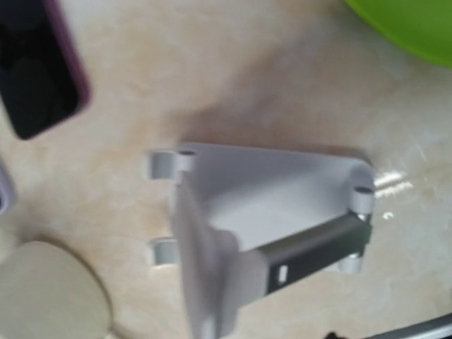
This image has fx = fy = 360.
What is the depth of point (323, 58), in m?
0.169
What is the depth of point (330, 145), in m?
0.180
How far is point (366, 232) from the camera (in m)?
0.158
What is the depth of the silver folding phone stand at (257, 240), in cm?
18.7
